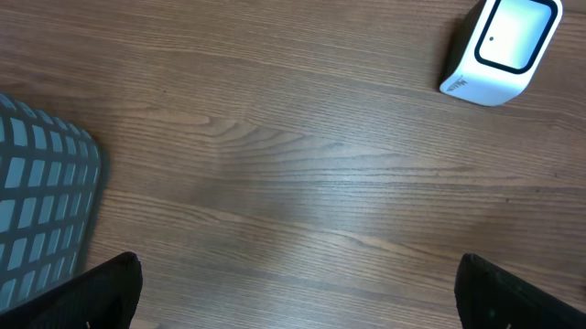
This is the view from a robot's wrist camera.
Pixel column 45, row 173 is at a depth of 27.3 centimeters.
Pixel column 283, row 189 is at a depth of 40.6 centimeters.
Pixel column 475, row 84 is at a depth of 37.5 centimeters.
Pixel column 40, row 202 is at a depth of 27.4 centimeters.
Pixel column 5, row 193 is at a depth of 23.1 centimeters.
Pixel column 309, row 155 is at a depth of 41.0 centimeters.
